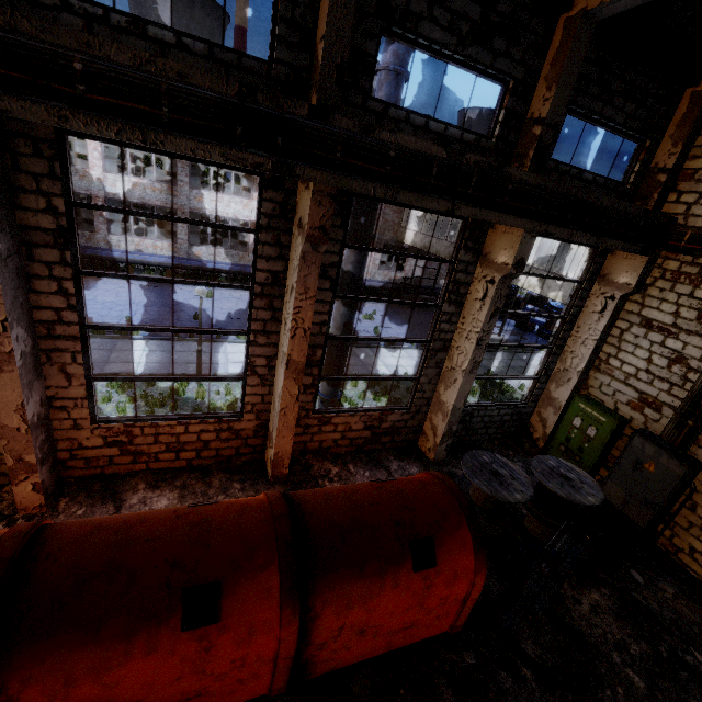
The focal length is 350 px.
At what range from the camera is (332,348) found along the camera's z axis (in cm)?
932

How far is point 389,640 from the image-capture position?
534 centimetres

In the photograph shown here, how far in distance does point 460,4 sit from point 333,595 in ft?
30.8

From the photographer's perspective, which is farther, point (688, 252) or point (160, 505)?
point (688, 252)

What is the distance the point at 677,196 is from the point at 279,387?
35.1ft

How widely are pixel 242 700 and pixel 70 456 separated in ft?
17.9

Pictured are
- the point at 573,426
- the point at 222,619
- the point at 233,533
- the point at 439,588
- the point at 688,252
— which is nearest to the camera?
the point at 222,619

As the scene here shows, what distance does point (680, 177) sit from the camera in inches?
340

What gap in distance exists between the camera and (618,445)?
9.77 m

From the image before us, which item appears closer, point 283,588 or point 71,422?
point 283,588

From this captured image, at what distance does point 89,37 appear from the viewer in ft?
13.1

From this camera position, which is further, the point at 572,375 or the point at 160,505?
the point at 572,375

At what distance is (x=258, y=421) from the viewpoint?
8227 millimetres

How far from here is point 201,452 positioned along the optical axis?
8.06 meters

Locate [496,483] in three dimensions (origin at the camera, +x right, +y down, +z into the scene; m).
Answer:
(3.12, 2.83, 7.52)

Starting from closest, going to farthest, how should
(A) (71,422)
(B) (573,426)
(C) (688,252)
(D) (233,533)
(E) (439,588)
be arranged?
(D) (233,533) → (E) (439,588) → (A) (71,422) → (C) (688,252) → (B) (573,426)

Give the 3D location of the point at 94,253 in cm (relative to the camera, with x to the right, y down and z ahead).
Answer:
(-1471, -557, 2016)

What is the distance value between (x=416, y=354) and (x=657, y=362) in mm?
10574

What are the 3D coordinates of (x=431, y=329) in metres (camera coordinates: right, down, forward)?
(2.04, -0.54, 8.88)

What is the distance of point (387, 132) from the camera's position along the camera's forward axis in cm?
552

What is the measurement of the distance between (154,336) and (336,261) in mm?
11076

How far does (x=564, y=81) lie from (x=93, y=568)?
10530 mm

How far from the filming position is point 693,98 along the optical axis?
8125 millimetres
